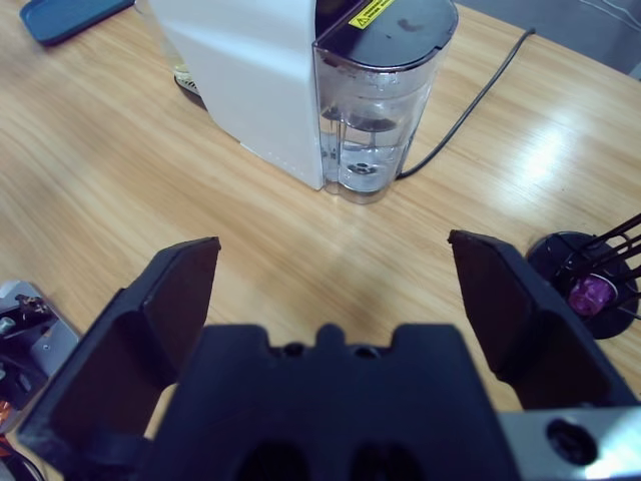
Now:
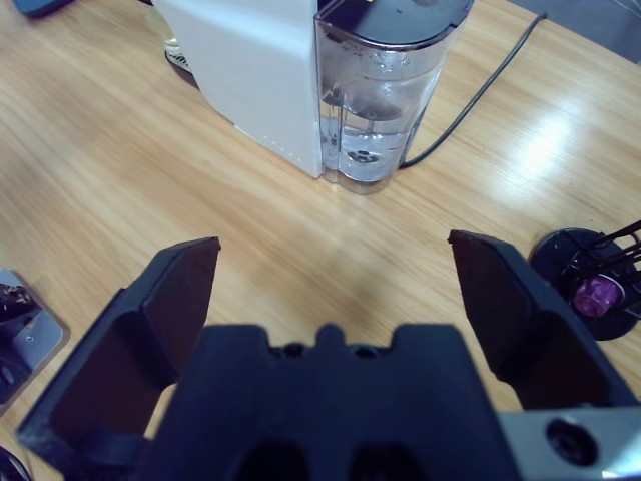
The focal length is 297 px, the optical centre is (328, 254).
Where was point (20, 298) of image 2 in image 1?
[38, 308]
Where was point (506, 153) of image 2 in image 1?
[499, 162]
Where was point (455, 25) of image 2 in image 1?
[440, 47]
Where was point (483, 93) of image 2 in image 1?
[475, 106]
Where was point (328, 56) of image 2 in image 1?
[325, 79]
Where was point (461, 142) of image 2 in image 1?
[455, 153]
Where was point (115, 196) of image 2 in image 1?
[128, 211]
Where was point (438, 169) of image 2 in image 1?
[434, 179]
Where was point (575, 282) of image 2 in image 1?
[570, 282]
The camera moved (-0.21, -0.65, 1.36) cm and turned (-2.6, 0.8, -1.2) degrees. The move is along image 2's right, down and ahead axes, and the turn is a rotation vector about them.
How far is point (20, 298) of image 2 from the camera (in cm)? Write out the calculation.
In image 1: (38, 308)
Lens distortion: too large to triangulate
Estimated depth ≈ 26.2 cm
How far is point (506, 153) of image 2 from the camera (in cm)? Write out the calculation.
In image 1: (499, 162)
Lens distortion: small
Corrected for the turn = (499, 162) rotated by (2.6, -0.8, 1.2) degrees = (498, 151)
Disparity in x = 498 - 506 = -8 px, too small to triangulate
Estimated depth ≈ 34.4 cm
